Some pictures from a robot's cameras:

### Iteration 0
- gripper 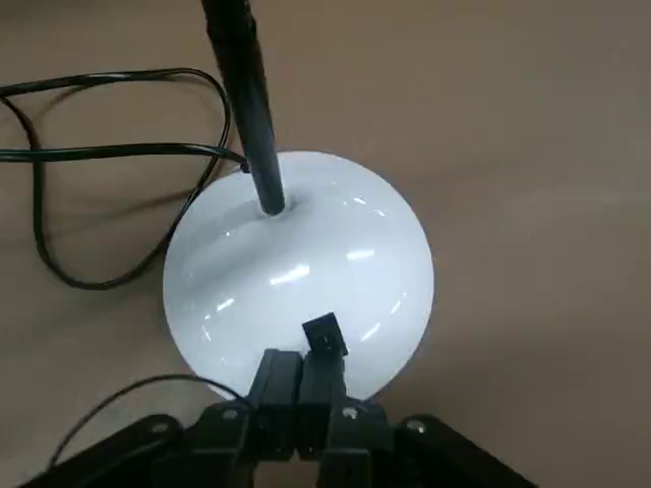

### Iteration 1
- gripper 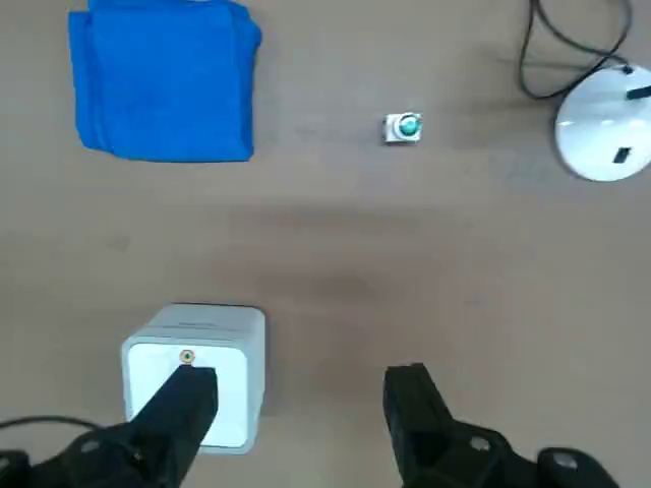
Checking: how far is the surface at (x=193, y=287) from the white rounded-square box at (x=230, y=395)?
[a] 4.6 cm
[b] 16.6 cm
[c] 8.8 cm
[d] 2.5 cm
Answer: b
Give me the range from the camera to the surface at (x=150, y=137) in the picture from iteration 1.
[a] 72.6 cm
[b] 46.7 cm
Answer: b
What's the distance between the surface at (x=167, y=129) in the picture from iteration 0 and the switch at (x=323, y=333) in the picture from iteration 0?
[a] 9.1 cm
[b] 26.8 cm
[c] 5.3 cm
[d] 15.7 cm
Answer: d
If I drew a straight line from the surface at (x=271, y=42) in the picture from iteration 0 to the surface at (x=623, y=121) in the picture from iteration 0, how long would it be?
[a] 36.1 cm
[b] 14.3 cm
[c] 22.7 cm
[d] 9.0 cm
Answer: c
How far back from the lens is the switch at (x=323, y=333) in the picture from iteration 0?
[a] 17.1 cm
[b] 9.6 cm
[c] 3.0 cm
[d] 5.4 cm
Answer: a
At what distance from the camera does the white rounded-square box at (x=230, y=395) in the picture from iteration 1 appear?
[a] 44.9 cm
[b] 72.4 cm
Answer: a
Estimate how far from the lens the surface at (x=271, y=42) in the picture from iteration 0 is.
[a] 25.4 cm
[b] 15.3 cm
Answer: a
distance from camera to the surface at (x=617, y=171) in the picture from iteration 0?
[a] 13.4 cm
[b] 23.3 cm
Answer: b
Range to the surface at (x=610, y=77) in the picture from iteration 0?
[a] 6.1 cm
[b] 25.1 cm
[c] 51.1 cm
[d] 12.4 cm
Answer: b
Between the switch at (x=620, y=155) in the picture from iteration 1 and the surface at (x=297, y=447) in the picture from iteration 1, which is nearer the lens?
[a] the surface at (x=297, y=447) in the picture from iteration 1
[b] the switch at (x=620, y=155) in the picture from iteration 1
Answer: b
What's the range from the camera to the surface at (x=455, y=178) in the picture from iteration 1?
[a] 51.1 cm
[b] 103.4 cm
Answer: a
